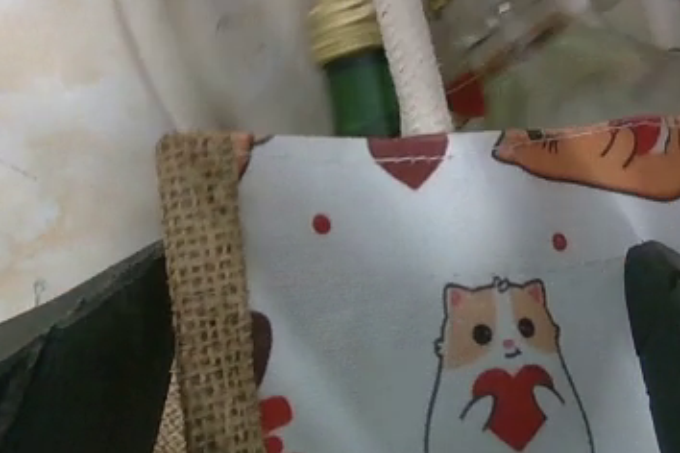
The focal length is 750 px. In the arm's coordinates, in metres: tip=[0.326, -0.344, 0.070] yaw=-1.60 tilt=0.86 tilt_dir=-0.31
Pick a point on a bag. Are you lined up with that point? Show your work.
Bag: pixel (419, 442)
Going straight down, the gripper lands at: (406, 262)
Error right in the picture ≈ -0.006 m
Error up in the picture ≈ -0.026 m
Picture right, in the arm's axes = (cos(yaw), sin(yaw)) = (cos(-1.60), sin(-1.60)) = (-0.029, -1.000)
Picture up, in the arm's axes = (-sin(yaw), cos(yaw)) = (1.000, -0.029)
Move = error right × picture right + error up × picture up = -0.006 × (-0.029, -1.000) + (-0.026) × (1.000, -0.029) = (-0.026, 0.007) m
New position = tip + move = (0.326, -0.344) + (-0.026, 0.007) = (0.300, -0.337) m
Length of the move = √((-0.026)² + 0.007²) = 0.027 m
Lined up (within 0.02 m)? 0.027 ≥ 0.02, so no
